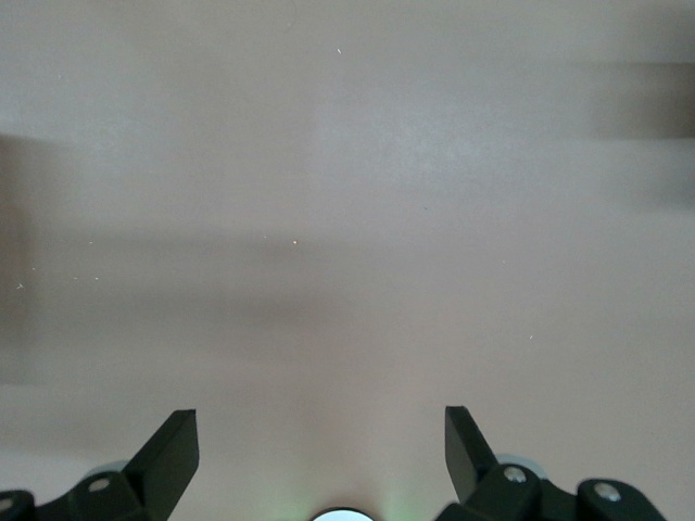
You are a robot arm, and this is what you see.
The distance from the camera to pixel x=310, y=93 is 59.1 cm.
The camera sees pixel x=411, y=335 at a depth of 65.4 cm.
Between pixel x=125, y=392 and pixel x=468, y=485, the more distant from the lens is pixel x=125, y=392.
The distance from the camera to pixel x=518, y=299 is 63.9 cm.
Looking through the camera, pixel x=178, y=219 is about 62.7 cm away.
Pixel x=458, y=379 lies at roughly 66.6 cm from the camera.
